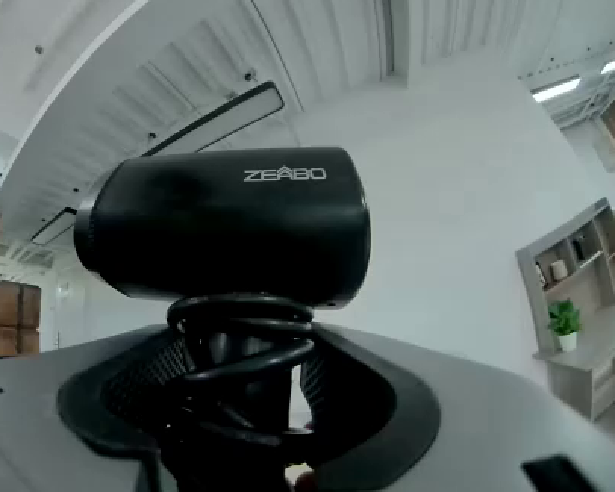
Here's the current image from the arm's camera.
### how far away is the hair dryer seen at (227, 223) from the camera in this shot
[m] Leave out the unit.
0.082

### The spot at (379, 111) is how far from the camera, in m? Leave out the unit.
1.561

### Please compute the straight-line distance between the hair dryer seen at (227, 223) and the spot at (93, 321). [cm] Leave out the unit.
313.9

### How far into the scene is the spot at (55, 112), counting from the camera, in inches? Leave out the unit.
26.2

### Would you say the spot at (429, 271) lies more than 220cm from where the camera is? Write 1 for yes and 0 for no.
0

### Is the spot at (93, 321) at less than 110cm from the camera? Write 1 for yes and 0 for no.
0

